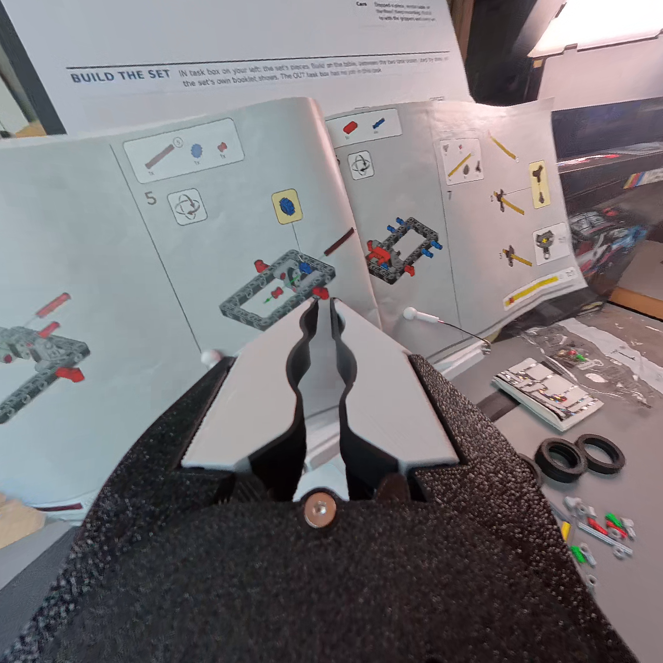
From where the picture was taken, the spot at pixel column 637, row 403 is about 14.5 in away.
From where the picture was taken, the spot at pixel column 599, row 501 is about 11.4 in away.
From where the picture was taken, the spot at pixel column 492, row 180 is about 9.4 in away.
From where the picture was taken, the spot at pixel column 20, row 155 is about 4.9 in away.
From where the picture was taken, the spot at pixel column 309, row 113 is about 6.0 in away.
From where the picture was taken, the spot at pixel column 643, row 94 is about 13.7 in away.
